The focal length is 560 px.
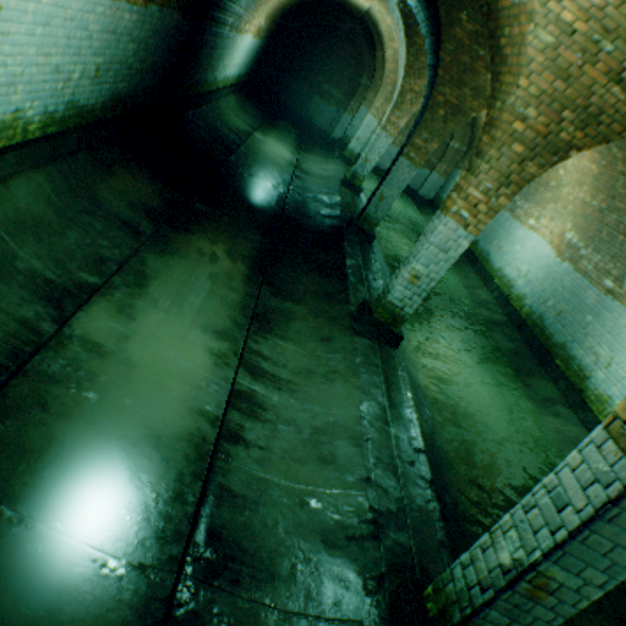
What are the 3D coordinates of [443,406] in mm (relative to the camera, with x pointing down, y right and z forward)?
(1400, 1863, 8260)

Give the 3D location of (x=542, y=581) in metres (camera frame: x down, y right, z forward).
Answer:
(1.46, 1.23, 3.01)

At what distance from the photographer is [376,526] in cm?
434

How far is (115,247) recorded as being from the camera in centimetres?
652

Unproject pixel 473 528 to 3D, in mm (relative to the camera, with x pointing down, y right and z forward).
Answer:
(2273, 1659, 5837)

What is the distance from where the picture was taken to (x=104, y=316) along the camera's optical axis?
5482mm

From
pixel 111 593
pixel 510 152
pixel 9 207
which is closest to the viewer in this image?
pixel 111 593

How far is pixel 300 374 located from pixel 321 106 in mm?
21838

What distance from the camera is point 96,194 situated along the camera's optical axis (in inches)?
282

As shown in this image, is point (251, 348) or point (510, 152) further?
point (510, 152)

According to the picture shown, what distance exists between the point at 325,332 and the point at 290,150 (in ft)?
46.3

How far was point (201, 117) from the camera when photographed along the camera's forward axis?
14408 mm

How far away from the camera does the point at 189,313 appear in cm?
653

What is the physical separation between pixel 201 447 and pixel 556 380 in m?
9.23

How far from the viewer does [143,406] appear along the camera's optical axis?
4.69 metres

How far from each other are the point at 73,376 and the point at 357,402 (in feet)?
9.46

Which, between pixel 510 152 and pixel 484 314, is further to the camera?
pixel 484 314

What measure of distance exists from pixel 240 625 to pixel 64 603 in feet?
3.46

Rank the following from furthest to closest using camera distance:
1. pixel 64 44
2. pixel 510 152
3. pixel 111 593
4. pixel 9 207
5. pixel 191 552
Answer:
1. pixel 510 152
2. pixel 64 44
3. pixel 9 207
4. pixel 191 552
5. pixel 111 593

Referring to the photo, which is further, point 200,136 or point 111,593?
point 200,136

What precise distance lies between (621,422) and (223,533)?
8.44 ft

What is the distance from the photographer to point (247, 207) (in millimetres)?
11564

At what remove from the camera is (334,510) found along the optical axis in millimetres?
4440
